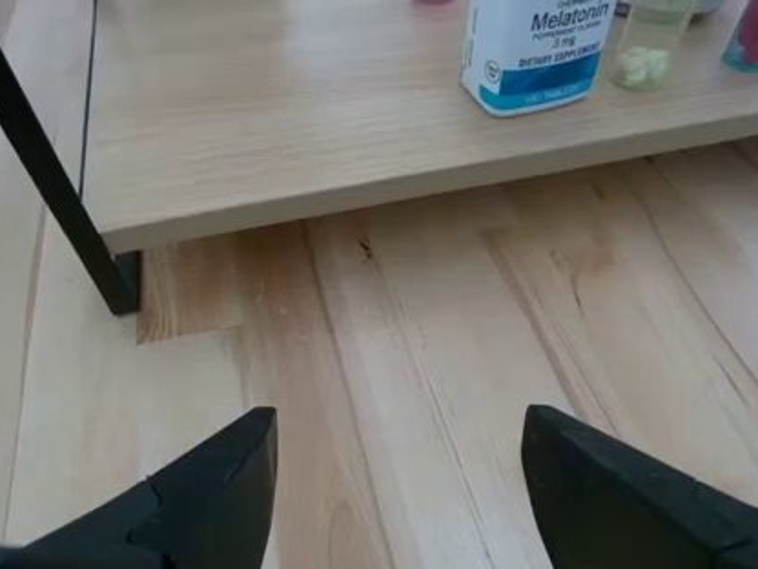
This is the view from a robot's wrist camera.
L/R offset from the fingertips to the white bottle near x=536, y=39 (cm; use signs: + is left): -5.5
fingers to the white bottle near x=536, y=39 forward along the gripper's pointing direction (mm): 145
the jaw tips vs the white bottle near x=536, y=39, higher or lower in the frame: lower
